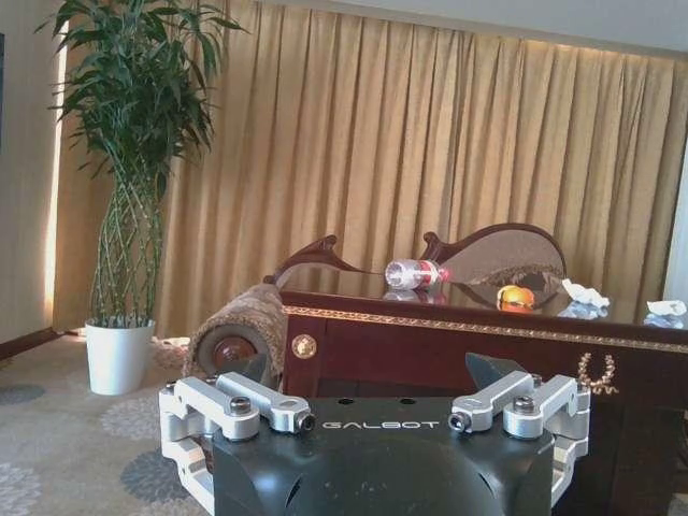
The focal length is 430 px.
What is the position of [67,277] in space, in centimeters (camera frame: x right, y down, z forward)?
(-182.9, 9.3, 273.3)

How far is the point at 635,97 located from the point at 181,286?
3374 mm

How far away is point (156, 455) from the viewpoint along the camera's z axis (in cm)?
155.3

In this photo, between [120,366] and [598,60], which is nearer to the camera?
[120,366]

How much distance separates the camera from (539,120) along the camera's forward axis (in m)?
2.89

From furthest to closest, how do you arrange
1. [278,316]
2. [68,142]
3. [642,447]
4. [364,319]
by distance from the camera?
1. [68,142]
2. [278,316]
3. [642,447]
4. [364,319]

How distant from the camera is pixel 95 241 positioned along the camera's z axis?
272.8 centimetres

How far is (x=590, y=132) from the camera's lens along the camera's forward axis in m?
2.90

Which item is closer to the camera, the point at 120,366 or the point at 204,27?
the point at 120,366

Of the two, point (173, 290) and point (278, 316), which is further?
point (173, 290)

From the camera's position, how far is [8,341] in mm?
2402

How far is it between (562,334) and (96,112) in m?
2.20

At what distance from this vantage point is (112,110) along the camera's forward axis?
1.95 metres

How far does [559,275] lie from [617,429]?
1.02 m

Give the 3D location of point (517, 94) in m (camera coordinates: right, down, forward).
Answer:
(1.170, -1.163, 2.870)

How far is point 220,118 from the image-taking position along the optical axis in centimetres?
273.9

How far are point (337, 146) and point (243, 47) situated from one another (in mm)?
874

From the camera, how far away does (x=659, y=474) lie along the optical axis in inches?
48.62

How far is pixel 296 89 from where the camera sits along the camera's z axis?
2.76 metres

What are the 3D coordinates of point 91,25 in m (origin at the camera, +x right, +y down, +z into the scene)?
(-1.378, -1.290, 2.255)

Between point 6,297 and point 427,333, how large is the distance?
103.55 inches

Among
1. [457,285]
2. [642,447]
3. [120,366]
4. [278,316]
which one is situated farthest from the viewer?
[120,366]

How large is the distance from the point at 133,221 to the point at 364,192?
142.2 cm
